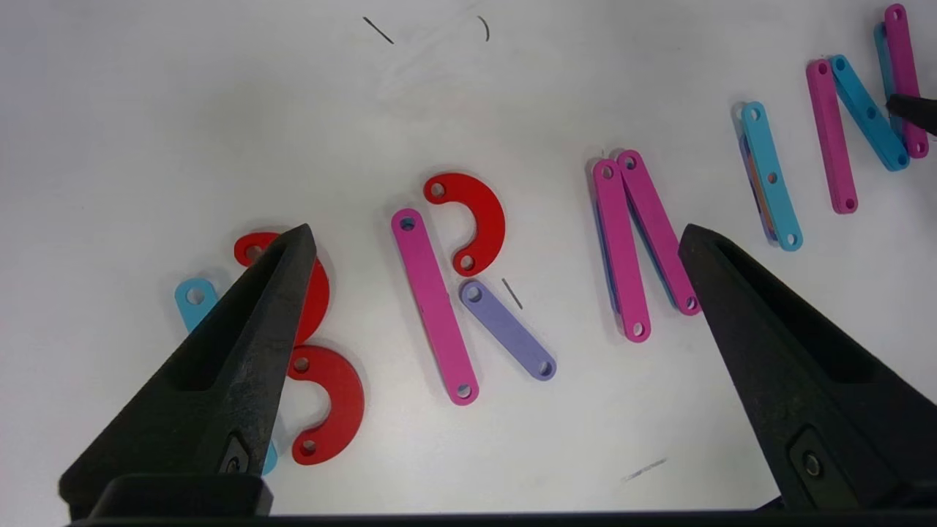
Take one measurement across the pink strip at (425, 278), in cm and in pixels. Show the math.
Real span ≈ 13.2 cm
Edges: (402, 209), (467, 404)
Apparent span = √((467 − 402)² + (404 − 209)²) = 206 px
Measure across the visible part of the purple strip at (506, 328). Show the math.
Real span ≈ 9.1 cm
Edges: (462, 282), (552, 376)
Apparent span = √((552 − 462)² + (376 − 282)²) = 130 px
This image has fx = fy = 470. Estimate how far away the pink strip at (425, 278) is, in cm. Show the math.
Depth = focal length × real span / apparent span = 470 × 13.2 / 206 = 30.1 cm
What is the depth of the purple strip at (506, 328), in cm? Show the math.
Depth = focal length × real span / apparent span = 470 × 9.1 / 130 = 32.9 cm
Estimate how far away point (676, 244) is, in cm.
34.0
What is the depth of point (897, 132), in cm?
40.5
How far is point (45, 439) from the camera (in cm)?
25.6
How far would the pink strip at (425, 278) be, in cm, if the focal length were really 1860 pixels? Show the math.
Depth = focal length × real span / apparent span = 1860 × 13.2 / 206 = 119.2 cm
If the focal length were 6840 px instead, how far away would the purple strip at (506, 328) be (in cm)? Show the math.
Depth = focal length × real span / apparent span = 6840 × 9.1 / 130 = 478.8 cm
